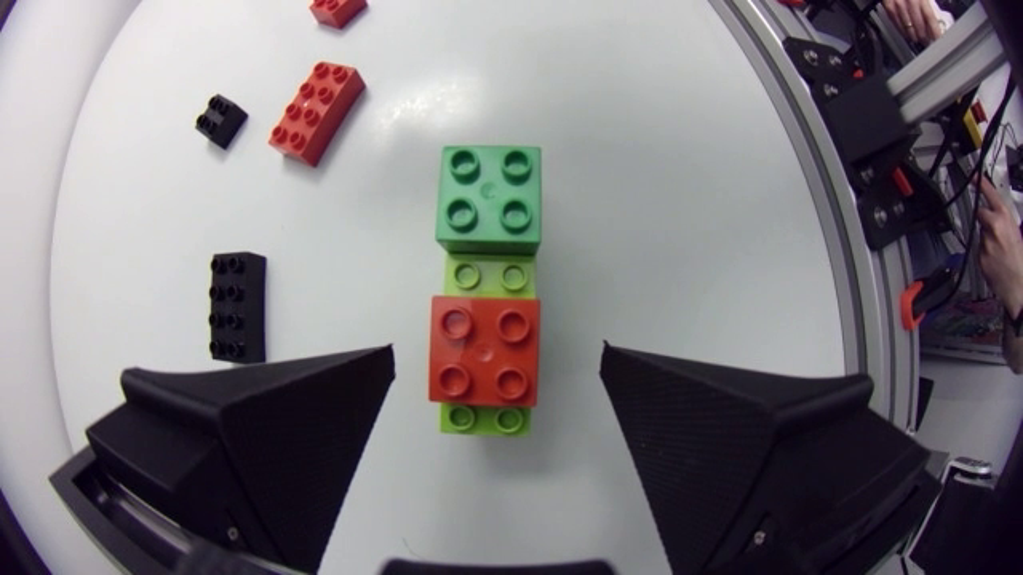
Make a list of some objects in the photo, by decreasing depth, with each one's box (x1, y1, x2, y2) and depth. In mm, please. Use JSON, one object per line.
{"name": "black toy brick", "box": [195, 94, 248, 149], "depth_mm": 186}
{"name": "red rectangular toy brick", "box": [269, 62, 364, 166], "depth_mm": 179}
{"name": "black toy brick", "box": [208, 252, 265, 364], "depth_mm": 163}
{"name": "green square toy brick", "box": [443, 254, 535, 299], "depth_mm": 118}
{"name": "green square toy brick", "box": [440, 402, 531, 436], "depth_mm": 110}
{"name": "green square toy brick", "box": [435, 147, 542, 256], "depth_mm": 107}
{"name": "red rectangular toy brick", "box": [428, 295, 540, 407], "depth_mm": 101}

